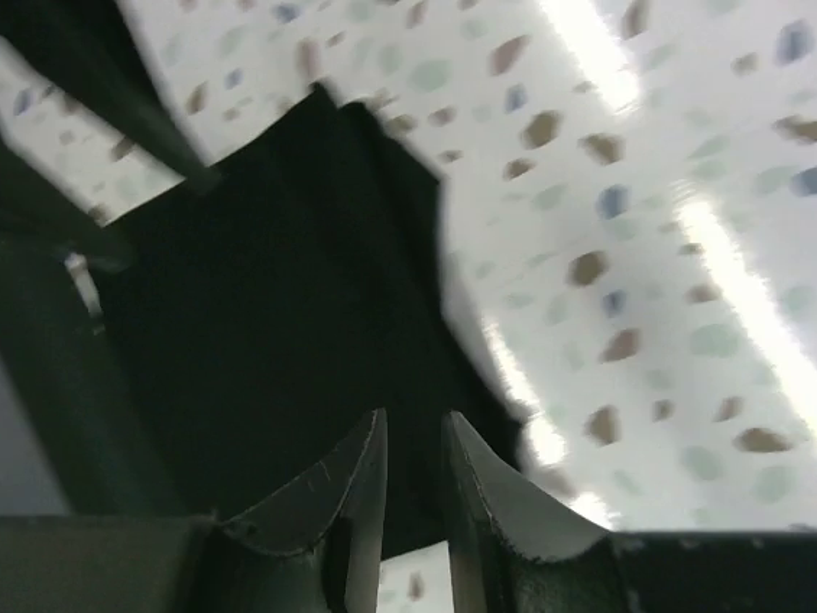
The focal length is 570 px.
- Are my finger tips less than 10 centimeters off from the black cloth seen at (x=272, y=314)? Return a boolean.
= False
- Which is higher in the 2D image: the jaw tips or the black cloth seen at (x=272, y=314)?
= The black cloth seen at (x=272, y=314)
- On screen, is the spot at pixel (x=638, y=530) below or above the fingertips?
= Below
